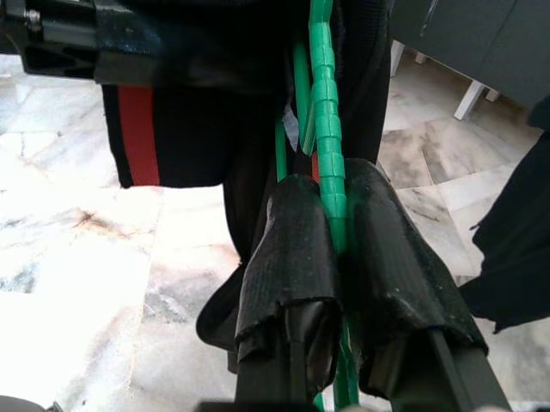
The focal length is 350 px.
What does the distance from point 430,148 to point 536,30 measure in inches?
18.21

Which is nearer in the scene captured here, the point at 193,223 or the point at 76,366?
the point at 76,366

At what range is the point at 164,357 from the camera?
77.8cm

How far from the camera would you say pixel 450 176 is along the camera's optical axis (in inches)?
48.24

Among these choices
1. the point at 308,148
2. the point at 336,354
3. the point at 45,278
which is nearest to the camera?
the point at 336,354

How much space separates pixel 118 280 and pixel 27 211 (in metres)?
0.38

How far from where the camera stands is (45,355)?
0.77m

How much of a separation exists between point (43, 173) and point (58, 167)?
0.148ft

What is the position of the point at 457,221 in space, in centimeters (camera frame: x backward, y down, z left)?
(-109.3, 6.9, -58.4)

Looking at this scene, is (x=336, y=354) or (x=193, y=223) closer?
(x=336, y=354)

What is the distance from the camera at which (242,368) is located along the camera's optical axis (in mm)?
64

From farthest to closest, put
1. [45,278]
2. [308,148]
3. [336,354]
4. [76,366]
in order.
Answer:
1. [45,278]
2. [76,366]
3. [308,148]
4. [336,354]

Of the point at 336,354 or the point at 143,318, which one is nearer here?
the point at 336,354

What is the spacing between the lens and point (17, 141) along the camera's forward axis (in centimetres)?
119.5

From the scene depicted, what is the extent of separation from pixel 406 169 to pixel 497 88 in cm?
39.9

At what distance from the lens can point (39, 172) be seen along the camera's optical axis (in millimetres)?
1107

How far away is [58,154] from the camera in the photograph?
45.82 inches

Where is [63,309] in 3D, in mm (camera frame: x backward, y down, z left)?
(-834, 267, 509)

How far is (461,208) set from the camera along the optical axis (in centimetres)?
112.9

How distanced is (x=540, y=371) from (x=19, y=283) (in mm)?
1299

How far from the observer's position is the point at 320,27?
81 millimetres

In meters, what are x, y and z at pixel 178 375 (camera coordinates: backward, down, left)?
(-0.756, 0.387, 0.209)

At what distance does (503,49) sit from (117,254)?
1326 millimetres
